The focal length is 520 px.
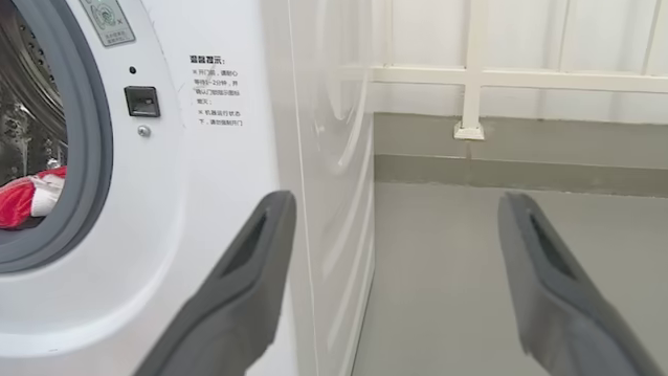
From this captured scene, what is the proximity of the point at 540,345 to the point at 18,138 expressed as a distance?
0.850 m

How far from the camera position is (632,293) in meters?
0.847

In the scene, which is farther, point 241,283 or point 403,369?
point 403,369

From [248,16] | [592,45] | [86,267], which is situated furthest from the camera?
[592,45]

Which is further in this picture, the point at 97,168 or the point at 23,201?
the point at 23,201

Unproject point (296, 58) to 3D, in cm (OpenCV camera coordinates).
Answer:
(-2.8, -9.5, 37.1)

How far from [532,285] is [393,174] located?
1180mm

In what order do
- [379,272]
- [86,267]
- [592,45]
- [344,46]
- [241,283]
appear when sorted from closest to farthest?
[241,283]
[86,267]
[344,46]
[379,272]
[592,45]

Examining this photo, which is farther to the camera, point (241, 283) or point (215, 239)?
point (215, 239)

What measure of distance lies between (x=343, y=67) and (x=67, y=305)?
1.125 ft

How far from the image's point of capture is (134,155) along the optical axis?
0.391m

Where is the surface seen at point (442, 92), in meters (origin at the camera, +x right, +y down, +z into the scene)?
(0.295, -0.264, 1.381)

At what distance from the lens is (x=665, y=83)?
3.760 ft

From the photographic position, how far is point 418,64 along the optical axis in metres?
1.342

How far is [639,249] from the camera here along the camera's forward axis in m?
0.957

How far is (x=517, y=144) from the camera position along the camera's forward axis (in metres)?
1.254

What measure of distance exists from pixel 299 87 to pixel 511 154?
3.063 ft

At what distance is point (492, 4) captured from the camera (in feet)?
4.159

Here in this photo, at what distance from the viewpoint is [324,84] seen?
1.504ft

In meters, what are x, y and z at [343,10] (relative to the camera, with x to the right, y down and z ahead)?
(0.009, -0.180, 0.513)

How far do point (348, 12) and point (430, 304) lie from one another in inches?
20.65

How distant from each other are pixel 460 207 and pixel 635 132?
565 millimetres

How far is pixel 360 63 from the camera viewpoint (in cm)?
62.1
